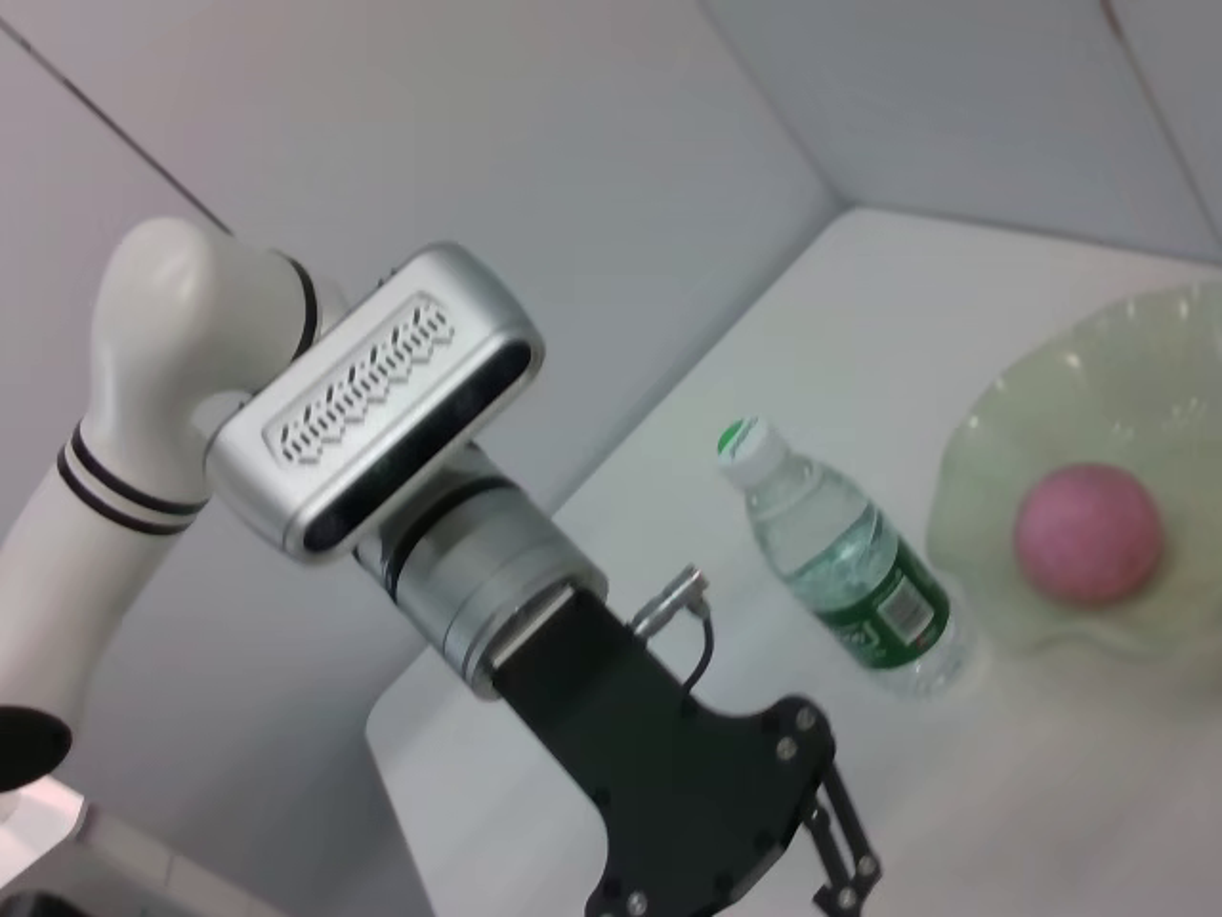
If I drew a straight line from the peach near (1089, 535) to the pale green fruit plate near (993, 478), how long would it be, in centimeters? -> 8.4 cm
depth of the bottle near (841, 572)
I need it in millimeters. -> 549 mm
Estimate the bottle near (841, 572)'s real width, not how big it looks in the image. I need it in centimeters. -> 5.9 cm
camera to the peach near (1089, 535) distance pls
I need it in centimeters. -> 53.3 cm
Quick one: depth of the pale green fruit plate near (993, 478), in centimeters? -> 61.1 cm
